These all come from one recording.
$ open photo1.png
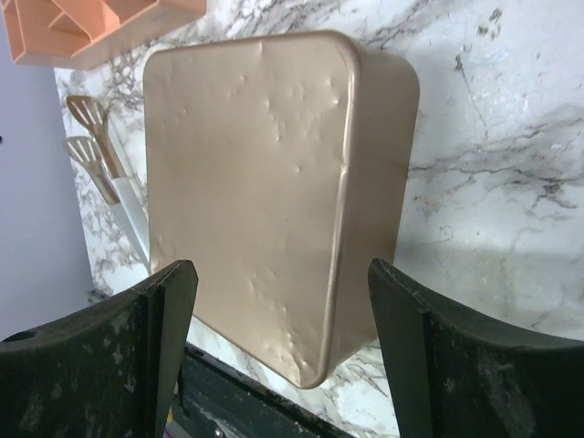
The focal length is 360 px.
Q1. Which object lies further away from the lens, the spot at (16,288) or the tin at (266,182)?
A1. the spot at (16,288)

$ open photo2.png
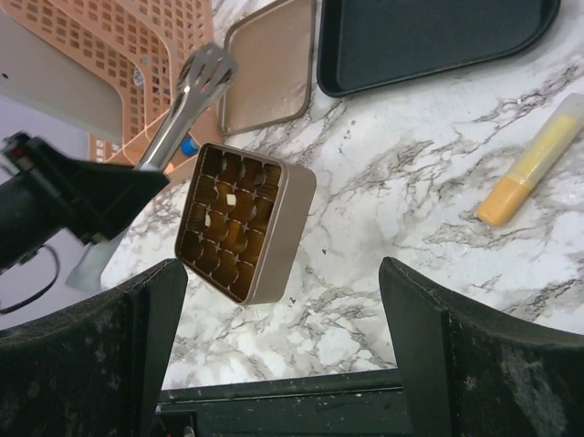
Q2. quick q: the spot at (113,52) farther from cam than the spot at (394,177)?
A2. yep

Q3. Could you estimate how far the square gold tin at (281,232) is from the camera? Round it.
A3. approx. 43 cm

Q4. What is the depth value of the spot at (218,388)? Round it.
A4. approx. 54 cm

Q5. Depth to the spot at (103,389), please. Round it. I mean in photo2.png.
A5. approx. 9 cm

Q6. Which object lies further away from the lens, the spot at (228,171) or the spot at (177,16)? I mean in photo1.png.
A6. the spot at (177,16)

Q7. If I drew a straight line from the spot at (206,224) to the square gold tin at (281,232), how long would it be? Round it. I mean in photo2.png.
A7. approx. 16 cm

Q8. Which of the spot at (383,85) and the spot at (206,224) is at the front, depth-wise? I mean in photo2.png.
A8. the spot at (383,85)

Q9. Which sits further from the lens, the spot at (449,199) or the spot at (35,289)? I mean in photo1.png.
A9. the spot at (35,289)

